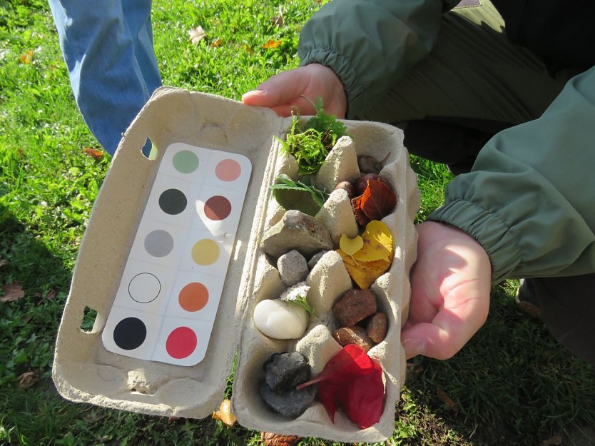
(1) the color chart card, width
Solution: Roughly 8.1 cm
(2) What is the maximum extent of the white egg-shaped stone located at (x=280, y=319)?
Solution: Roughly 4.0 cm
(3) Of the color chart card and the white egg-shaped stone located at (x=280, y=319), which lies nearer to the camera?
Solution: The white egg-shaped stone
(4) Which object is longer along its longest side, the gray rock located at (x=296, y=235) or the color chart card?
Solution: The color chart card
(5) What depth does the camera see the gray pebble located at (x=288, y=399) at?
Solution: Roughly 48.2 cm
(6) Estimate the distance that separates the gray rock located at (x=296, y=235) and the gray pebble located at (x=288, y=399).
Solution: Roughly 12.0 cm
